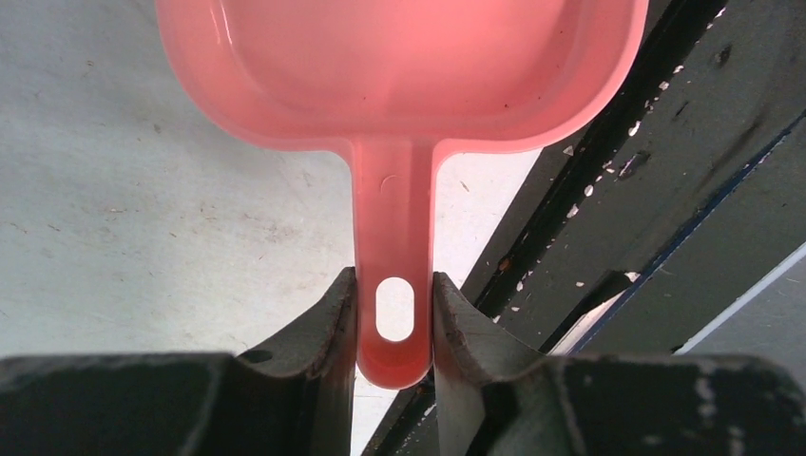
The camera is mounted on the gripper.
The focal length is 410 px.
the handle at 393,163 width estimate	2.4 cm
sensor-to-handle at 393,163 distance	12.2 cm
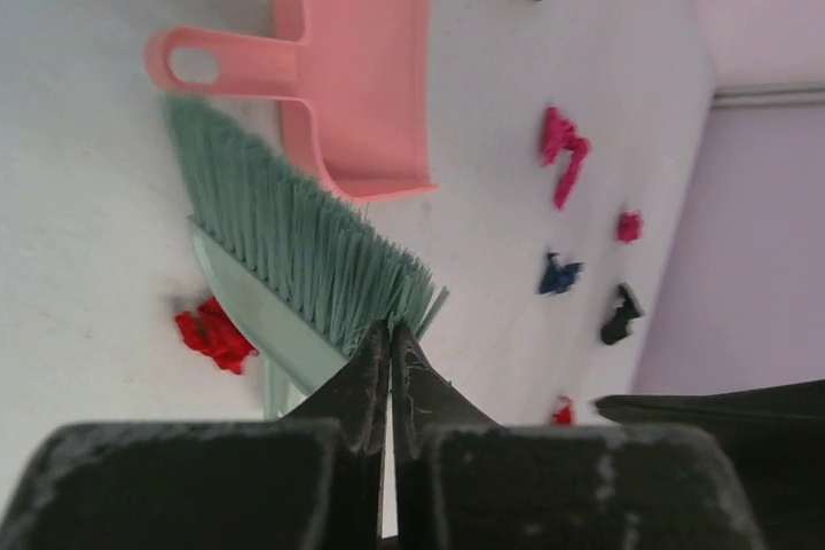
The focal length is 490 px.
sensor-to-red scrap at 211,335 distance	24.6 cm
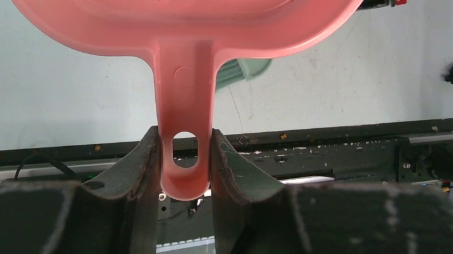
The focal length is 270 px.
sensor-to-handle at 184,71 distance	11.8 cm
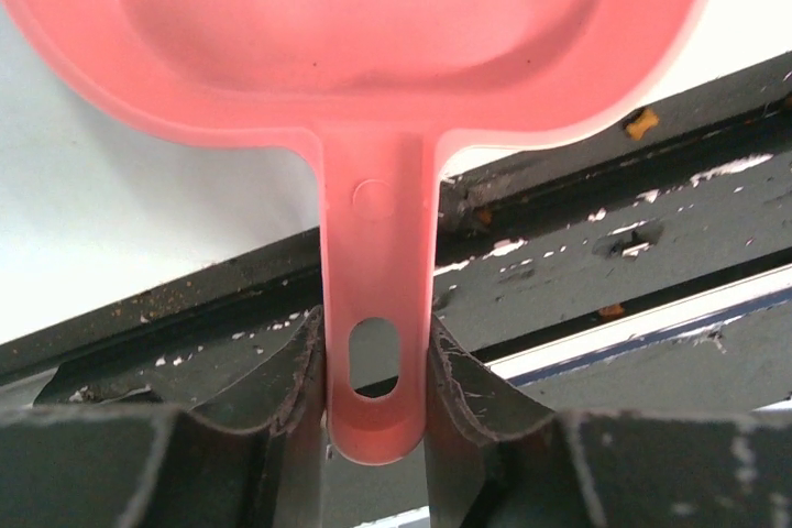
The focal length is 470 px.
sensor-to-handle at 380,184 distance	10.3 cm
